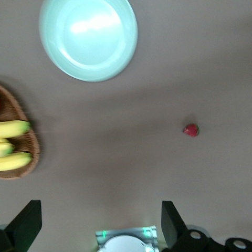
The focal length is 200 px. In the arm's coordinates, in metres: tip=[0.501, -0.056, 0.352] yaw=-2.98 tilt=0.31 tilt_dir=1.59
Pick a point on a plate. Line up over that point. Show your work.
Plate: at (87, 37)
Spot straight below the gripper: (116, 97)
Gap right in the image ~ -0.059 m
Gap up in the image ~ 0.134 m
Image right, in the arm's axes = (cos(yaw), sin(yaw)) = (cos(-2.98), sin(-2.98)) = (-0.987, -0.161)
Image up, in the arm's axes = (-sin(yaw), cos(yaw)) = (0.161, -0.987)
Move = gap right * image right + gap up * image up = -0.059 * (-0.987, -0.161) + 0.134 * (0.161, -0.987) = (0.080, -0.123) m
New position = tip + move = (0.501, -0.056) + (0.080, -0.123) = (0.581, -0.179) m
Length of the move = sqrt(0.080**2 + (-0.123)**2) = 0.147 m
Lined up to begin with (within 0.02 m)? 0.147 >= 0.02, so no
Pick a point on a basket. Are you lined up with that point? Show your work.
Basket: at (25, 136)
Spot straight below the gripper: (116, 97)
Gap right in the image ~ -0.234 m
Gap up in the image ~ -0.092 m
Image right, in the arm's axes = (cos(yaw), sin(yaw)) = (cos(-2.98), sin(-2.98)) = (-0.987, -0.161)
Image up, in the arm's axes = (-sin(yaw), cos(yaw)) = (0.161, -0.987)
Move = gap right * image right + gap up * image up = -0.234 * (-0.987, -0.161) + (-0.092) * (0.161, -0.987) = (0.216, 0.128) m
New position = tip + move = (0.501, -0.056) + (0.216, 0.128) = (0.717, 0.072) m
Length of the move = sqrt(0.216**2 + 0.128**2) = 0.251 m
Lined up (within 0.02 m)? 0.251 >= 0.02, so no
